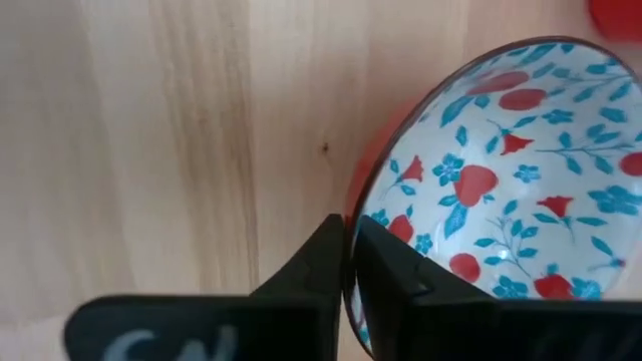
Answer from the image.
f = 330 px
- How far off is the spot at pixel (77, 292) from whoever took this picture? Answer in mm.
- It's roughly 116mm from the lens.
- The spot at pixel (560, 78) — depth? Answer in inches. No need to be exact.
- Close to 5in.
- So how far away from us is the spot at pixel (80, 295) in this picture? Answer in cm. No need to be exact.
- Estimated at 12cm.
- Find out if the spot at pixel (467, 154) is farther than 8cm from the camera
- yep
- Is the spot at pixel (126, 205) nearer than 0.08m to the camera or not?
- nope
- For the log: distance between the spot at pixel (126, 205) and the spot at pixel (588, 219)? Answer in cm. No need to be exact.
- 19cm
